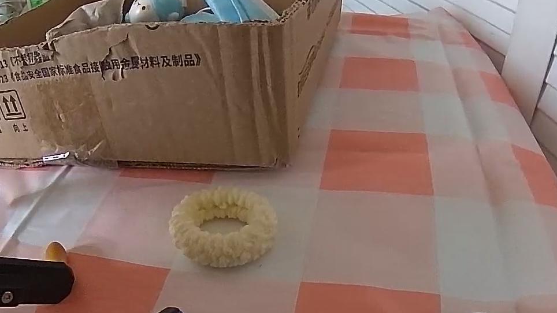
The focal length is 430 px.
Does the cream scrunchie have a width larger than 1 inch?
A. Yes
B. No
A
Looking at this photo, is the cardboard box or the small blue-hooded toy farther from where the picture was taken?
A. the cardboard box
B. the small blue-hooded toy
B
